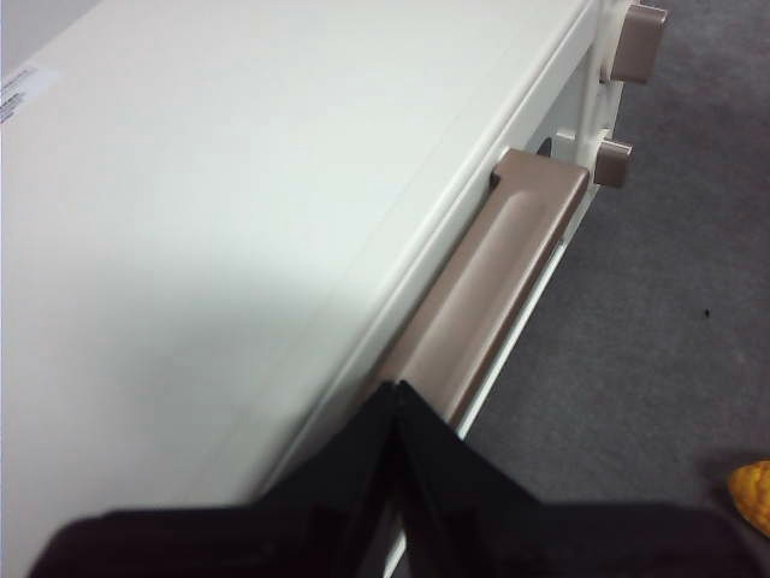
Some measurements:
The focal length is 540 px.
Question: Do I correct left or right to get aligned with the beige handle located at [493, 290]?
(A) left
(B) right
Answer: B

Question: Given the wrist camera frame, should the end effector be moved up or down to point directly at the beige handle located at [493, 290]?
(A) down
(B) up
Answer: B

